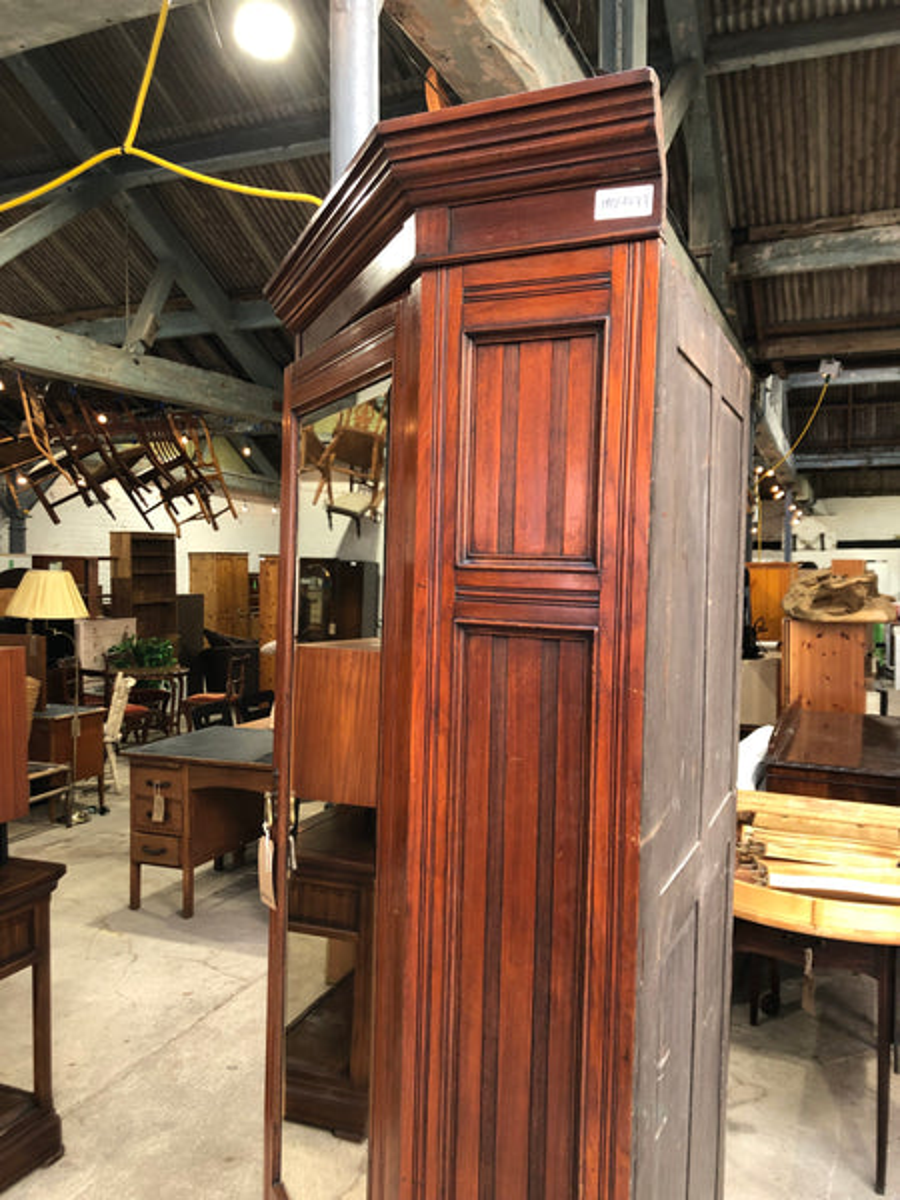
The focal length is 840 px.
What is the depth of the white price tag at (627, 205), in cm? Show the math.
Edges: (594, 205), (654, 200)
Physical span: about 7.6 cm
Apparent span = sqrt((654 - 594)^2 + (205 - 200)^2) = 60 px
Distance from the camera = focal length * physical span / apparent span = 840 * 7.6 / 60 = 106.4 cm
